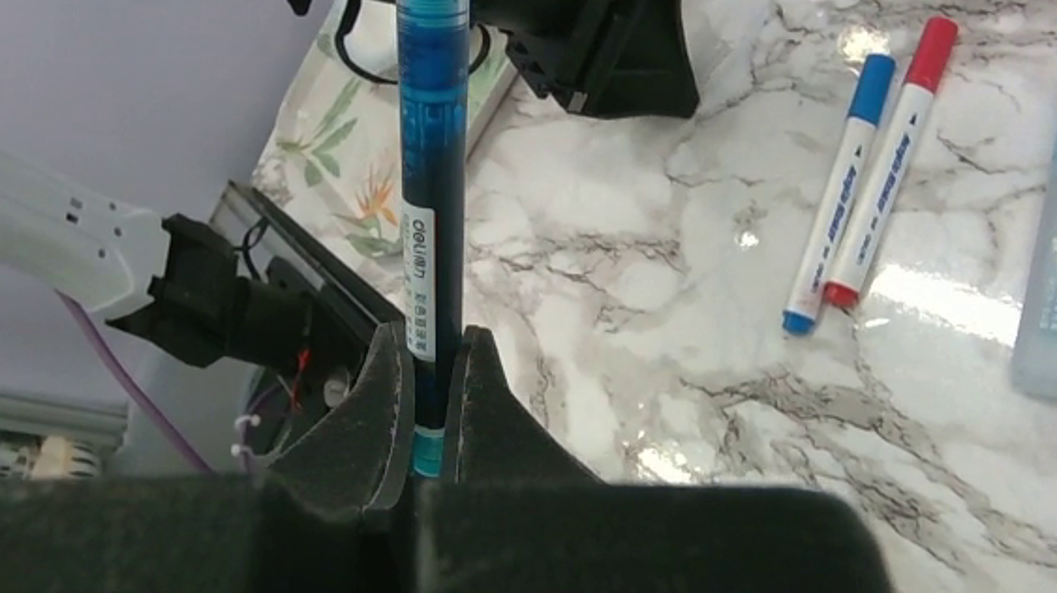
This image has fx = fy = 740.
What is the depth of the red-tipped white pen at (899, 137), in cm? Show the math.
Actual size ~ 12.4 cm
Edges: (836, 305), (945, 17)
Size in pixels = sqrt((945 - 836)**2 + (305 - 17)**2) = 308 px
Depth = focal length * actual size / size in pixels = 740 * 12.4 / 308 = 29.8 cm
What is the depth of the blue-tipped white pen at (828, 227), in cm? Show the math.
Actual size ~ 12.3 cm
Edges: (795, 332), (883, 55)
Size in pixels = sqrt((883 - 795)**2 + (332 - 55)**2) = 291 px
Depth = focal length * actual size / size in pixels = 740 * 12.3 / 291 = 31.3 cm
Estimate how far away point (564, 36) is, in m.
0.309
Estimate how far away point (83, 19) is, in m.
0.684
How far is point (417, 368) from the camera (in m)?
0.119
